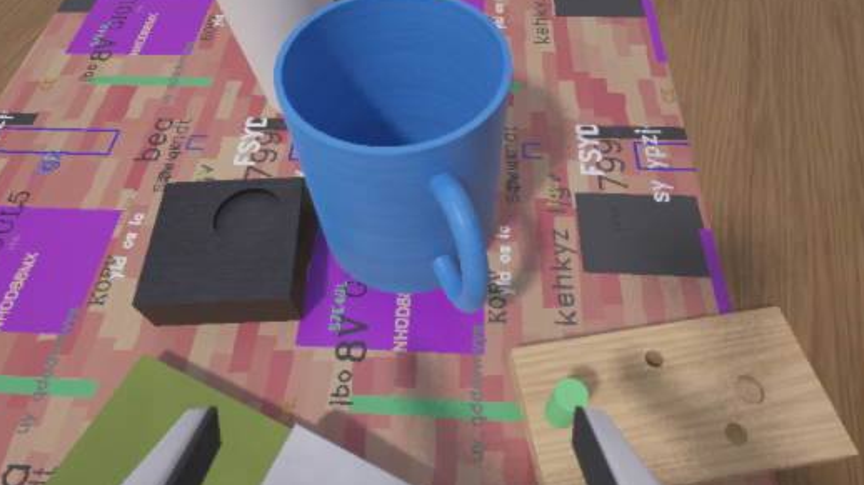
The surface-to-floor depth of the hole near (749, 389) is 0.4 cm.
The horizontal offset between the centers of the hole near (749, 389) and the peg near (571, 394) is 8.0 cm.
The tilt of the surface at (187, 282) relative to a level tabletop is 0 degrees.
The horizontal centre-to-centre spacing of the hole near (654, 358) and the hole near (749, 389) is 3.8 cm.
